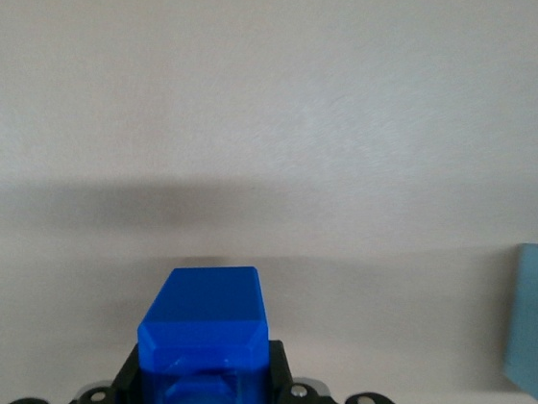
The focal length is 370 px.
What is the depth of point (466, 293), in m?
0.24
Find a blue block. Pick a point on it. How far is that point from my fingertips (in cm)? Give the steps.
Where the fingertips would meet: at (211, 350), depth ≈ 15.5 cm
Blue block: at (204, 332), depth ≈ 13.2 cm
Forward = object depth - fingertip depth = 13.2 - 15.5 = -2.3 cm
Right of the fingertips ≈ -0.1 cm
Down from the fingertips ≈ -1.4 cm
Distance = √(forward² + right² + down²) = √((-2.3)² + (-0.1)² + (-1.4)²) = 2.7 cm
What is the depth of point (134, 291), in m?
0.25
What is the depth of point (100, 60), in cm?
22.9
